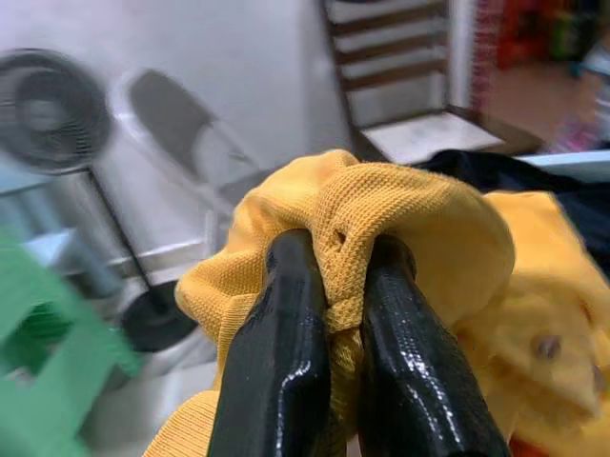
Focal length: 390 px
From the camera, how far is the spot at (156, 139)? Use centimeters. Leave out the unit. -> 66.0
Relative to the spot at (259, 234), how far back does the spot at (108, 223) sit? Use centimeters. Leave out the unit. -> 95.2
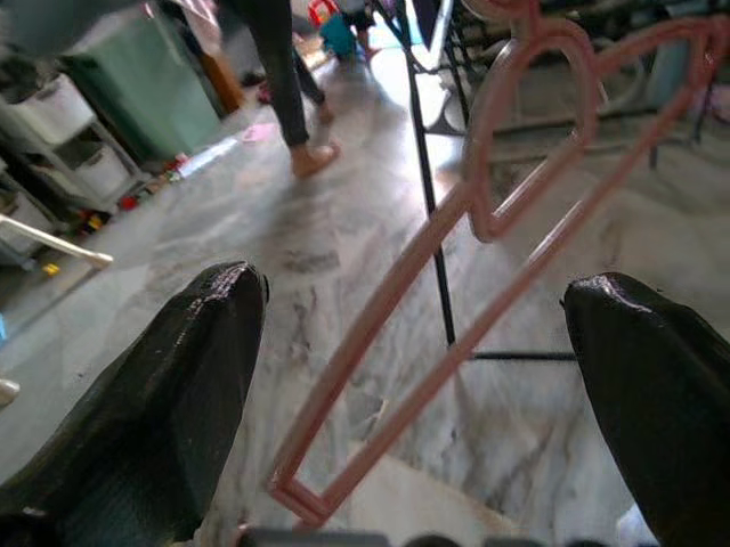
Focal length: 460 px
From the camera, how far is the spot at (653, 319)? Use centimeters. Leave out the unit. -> 7.5
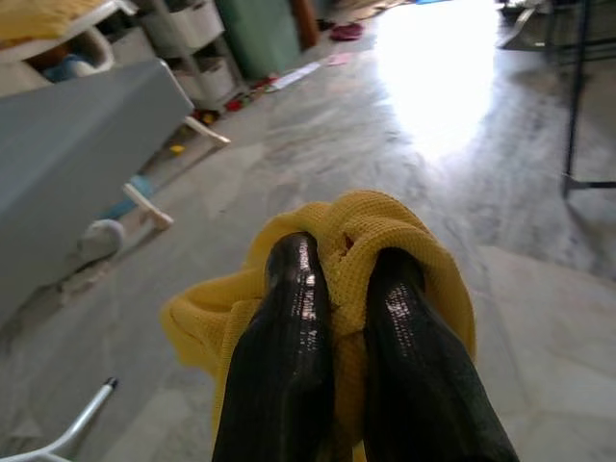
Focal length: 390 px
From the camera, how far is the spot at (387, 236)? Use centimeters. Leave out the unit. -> 7.3
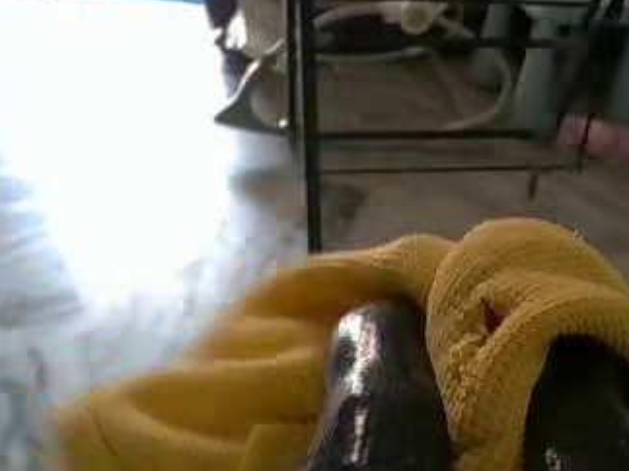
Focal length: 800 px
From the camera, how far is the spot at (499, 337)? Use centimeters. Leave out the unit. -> 6.8
